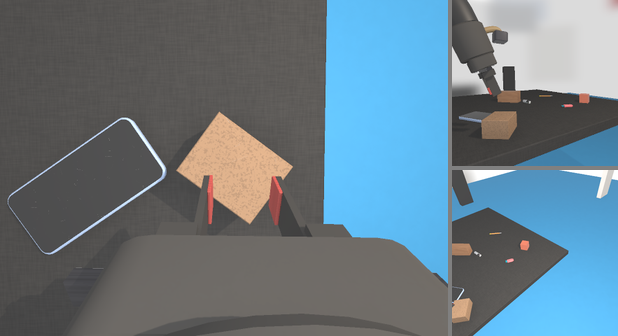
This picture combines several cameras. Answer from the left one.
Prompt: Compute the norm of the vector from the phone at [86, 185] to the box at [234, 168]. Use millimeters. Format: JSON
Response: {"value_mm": 148}

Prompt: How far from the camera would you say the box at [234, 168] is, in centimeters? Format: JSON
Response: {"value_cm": 17.6}

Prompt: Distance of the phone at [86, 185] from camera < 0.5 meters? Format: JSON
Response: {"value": true}

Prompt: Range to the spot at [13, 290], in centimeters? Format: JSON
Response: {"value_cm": 22.3}

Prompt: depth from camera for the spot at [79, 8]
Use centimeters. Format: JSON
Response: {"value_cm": 21.1}

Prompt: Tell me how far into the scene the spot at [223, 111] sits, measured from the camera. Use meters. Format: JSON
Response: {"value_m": 0.215}

